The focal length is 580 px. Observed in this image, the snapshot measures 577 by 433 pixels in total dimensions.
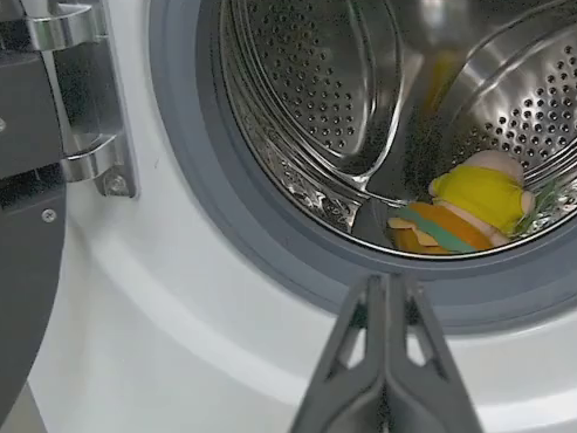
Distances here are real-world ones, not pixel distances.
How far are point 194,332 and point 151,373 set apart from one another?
51 millimetres

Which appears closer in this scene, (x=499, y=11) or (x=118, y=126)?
(x=118, y=126)

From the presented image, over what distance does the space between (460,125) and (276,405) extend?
0.37 meters

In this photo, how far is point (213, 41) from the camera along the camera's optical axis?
0.36 meters

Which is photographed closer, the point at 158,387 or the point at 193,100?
the point at 193,100

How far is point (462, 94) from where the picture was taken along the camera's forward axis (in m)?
0.61

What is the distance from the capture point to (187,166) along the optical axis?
0.38 m

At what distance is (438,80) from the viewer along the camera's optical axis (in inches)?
24.04

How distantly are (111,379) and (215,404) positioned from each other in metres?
0.08

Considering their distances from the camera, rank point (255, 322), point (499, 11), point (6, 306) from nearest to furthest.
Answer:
1. point (6, 306)
2. point (255, 322)
3. point (499, 11)

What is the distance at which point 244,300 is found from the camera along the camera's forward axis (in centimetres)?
42.4

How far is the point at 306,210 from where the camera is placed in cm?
47.4

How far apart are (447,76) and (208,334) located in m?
0.37

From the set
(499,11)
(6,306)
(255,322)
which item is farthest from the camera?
(499,11)

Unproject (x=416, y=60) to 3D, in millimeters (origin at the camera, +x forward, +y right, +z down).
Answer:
(601, 133, -165)

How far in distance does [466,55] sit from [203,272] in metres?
0.36

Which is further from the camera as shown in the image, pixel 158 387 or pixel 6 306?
pixel 158 387

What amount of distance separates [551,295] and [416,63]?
1.087 feet

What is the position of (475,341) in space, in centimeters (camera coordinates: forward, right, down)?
(38.9, 13.2, 9.0)

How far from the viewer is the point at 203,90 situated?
368mm

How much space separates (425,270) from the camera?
1.458ft

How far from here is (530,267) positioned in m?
0.39

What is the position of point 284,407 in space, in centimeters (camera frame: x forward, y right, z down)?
(43.5, -0.4, 14.7)
